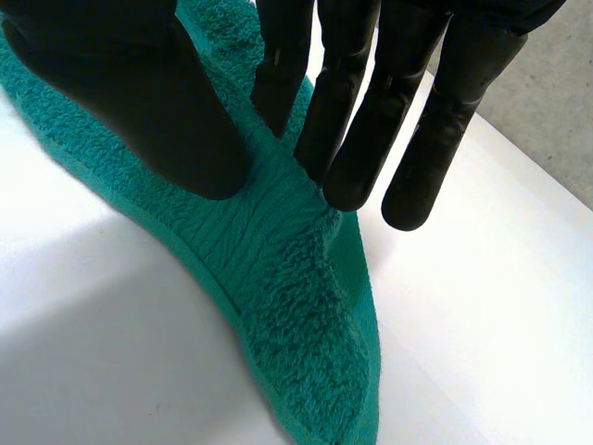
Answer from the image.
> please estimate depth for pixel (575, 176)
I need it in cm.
54.7
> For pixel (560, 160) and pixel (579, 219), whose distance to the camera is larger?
pixel (560, 160)
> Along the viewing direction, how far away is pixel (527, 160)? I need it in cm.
55.4
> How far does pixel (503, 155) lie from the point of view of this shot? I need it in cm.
52.1
